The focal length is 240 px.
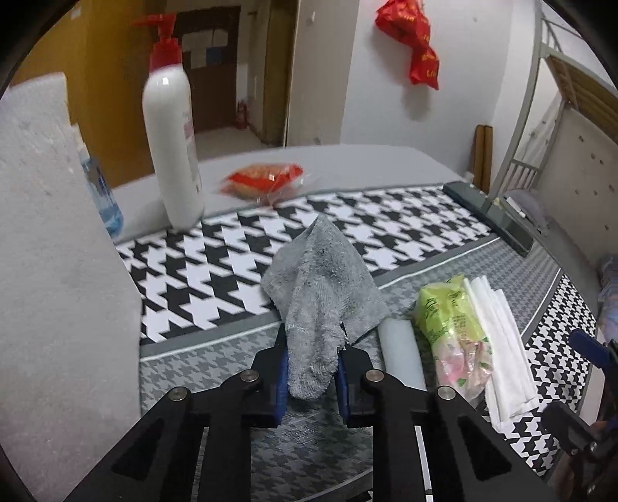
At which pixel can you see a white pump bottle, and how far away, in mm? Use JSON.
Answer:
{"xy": [172, 139], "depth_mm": 136}

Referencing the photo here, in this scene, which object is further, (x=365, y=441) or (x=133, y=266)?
(x=133, y=266)

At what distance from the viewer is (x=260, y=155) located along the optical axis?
0.32 metres

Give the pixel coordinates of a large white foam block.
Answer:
[46,270]

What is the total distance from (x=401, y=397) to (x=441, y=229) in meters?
0.22

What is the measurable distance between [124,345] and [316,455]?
0.12 meters

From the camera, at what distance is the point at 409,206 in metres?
0.26

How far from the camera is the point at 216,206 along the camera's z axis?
225mm

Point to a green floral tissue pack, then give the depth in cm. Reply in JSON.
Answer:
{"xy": [456, 328], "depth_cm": 11.6}

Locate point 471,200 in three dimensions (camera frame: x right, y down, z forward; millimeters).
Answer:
(233, -99, 278)

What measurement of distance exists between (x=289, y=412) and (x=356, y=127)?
1339 millimetres

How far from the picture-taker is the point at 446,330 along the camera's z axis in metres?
0.12

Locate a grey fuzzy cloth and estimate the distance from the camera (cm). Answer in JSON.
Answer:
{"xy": [323, 294], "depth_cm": 11.6}

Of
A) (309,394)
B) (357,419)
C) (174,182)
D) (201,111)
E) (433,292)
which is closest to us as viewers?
(357,419)

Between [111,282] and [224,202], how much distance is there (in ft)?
0.51

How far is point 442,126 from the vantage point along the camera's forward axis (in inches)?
50.51

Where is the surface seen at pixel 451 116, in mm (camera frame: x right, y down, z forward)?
(1018, -1105, 1230)

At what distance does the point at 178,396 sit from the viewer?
0.206 feet

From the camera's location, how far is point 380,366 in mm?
129

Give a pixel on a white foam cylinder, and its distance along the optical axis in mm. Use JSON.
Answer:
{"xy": [400, 348], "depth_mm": 127}

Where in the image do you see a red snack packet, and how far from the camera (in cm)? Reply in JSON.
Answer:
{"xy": [267, 180], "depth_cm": 22.4}

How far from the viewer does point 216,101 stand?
8.509ft

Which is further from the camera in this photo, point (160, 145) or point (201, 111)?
point (201, 111)
